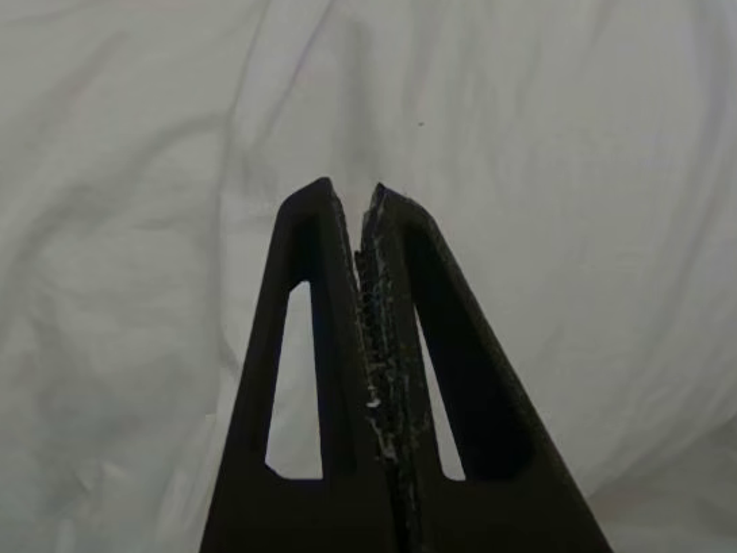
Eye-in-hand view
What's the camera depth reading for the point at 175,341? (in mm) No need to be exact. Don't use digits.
Three hundred ninety-one millimetres
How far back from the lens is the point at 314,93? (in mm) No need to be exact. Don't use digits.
Three hundred eighty-seven millimetres
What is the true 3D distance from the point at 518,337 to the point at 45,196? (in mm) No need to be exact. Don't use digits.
Two hundred twenty-three millimetres
